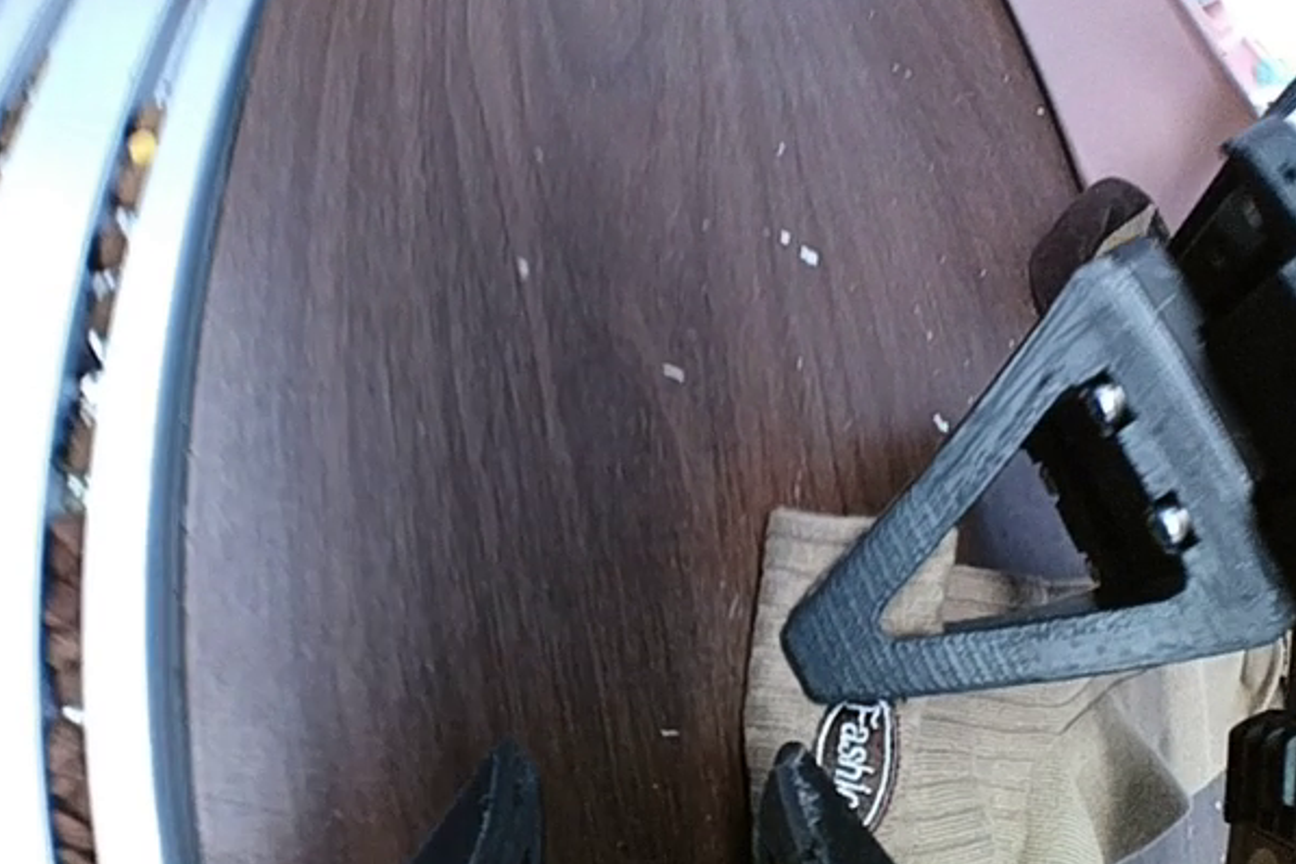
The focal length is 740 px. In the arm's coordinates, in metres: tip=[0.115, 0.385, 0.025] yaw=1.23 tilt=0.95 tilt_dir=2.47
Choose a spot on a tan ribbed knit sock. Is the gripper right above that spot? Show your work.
Tan ribbed knit sock: at (1006, 795)
Where the gripper would land: (610, 772)
Error right in the picture ~ 0.090 m
Error up in the picture ~ -0.016 m
Picture right, in the arm's axes = (cos(yaw), sin(yaw)) = (cos(1.23), sin(1.23)) = (0.334, 0.942)
Picture up, in the arm's axes = (-sin(yaw), cos(yaw)) = (-0.942, 0.334)
Move = error right * picture right + error up * picture up = 0.090 * (0.334, 0.942) + (-0.016) * (-0.942, 0.334) = (0.045, 0.079) m
Target = tip + move = (0.115, 0.385) + (0.045, 0.079) = (0.160, 0.464) m
Length of the move = sqrt(0.045**2 + 0.079**2) = 0.091 m
Lined up (within 0.02 m)? 0.091 >= 0.02, so no
